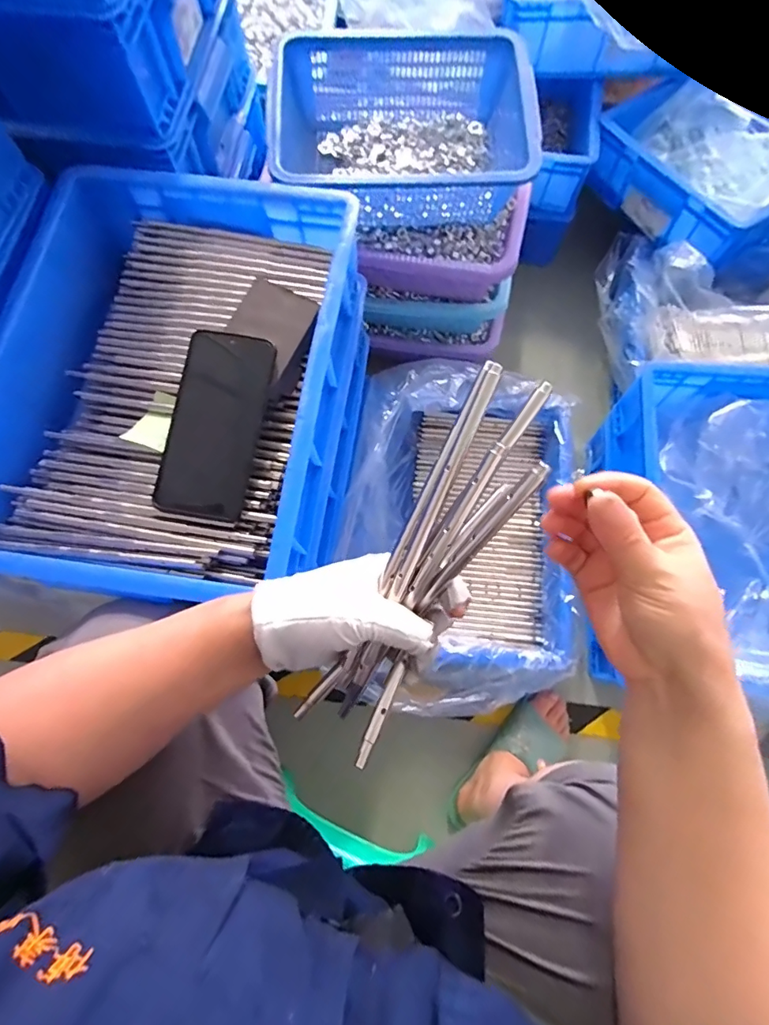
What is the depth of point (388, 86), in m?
0.542
